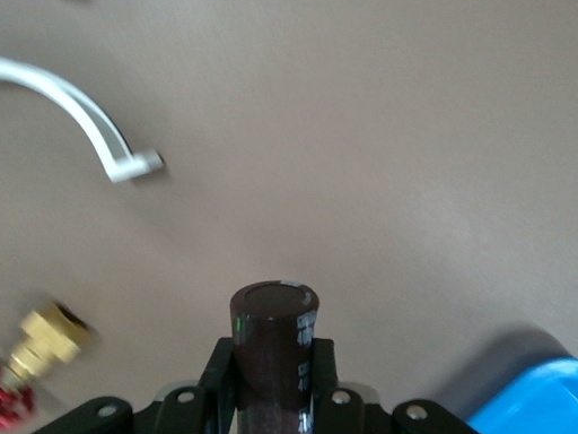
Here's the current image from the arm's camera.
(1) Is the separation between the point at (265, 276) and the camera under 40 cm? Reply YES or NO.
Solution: YES
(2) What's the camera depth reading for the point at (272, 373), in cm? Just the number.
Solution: 14.2
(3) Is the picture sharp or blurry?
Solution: It is somewhat blurry, especially around the objects at the left.
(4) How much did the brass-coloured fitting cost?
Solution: Can't tell from the photo.
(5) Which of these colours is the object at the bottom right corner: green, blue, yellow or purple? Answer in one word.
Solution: Blue
